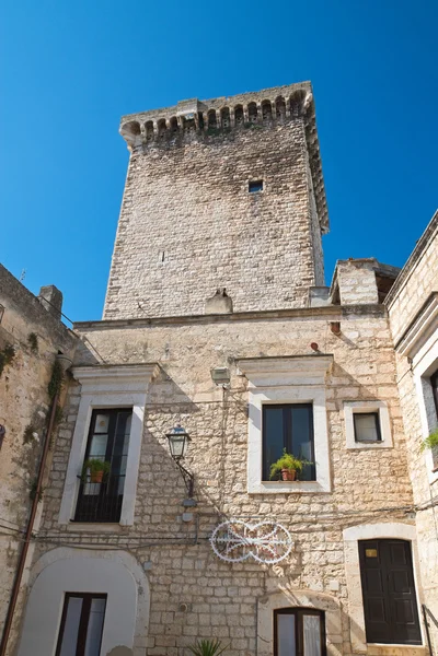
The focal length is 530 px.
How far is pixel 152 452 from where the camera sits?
8.52 m

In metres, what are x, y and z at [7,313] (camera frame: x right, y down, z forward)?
(-3.30, -0.23, 8.25)

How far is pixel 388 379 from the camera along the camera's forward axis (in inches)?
331

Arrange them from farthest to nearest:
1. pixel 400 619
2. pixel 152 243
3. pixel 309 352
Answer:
1. pixel 152 243
2. pixel 309 352
3. pixel 400 619

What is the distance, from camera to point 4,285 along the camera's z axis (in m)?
8.27

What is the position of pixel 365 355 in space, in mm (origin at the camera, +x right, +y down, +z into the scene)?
(2405, 459, 8711)

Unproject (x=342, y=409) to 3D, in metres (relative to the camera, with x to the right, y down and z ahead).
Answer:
(1.93, 1.28, 8.29)

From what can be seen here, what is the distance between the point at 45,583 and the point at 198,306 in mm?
8465

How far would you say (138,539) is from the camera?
786 centimetres

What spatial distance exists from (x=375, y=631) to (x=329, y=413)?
2.98m

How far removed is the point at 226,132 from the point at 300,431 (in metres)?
12.6

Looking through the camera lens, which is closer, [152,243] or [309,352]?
[309,352]

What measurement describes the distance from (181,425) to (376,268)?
4.69 meters

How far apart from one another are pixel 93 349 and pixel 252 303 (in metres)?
5.78

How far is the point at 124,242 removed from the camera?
16.6 m

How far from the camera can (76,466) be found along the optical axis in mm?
8578

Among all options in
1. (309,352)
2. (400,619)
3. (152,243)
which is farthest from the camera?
(152,243)

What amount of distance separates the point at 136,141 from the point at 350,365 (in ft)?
44.2

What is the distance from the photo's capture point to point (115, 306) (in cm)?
1545

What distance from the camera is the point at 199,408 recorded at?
8734mm

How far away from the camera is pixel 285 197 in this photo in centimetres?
1594

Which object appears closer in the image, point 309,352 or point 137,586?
point 137,586
